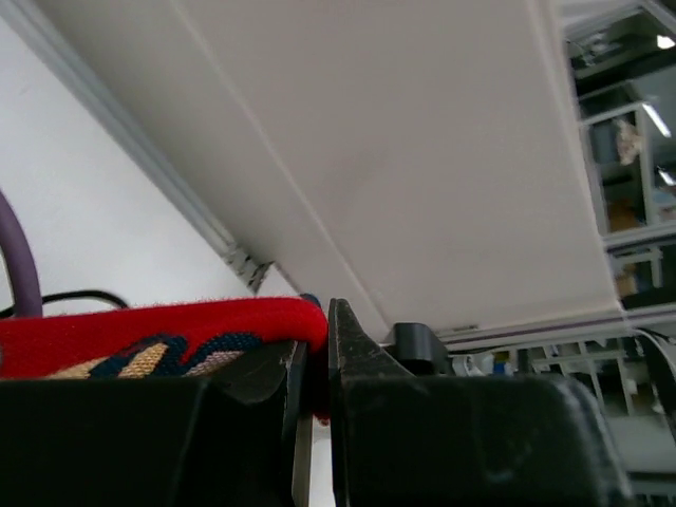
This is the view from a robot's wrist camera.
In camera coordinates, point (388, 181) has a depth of 60 centimetres.
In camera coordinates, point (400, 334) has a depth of 29 centimetres.
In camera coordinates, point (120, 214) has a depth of 54 centimetres.
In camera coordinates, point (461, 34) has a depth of 45 centimetres.
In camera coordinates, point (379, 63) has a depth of 49 centimetres.
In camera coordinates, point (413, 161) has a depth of 57 centimetres.
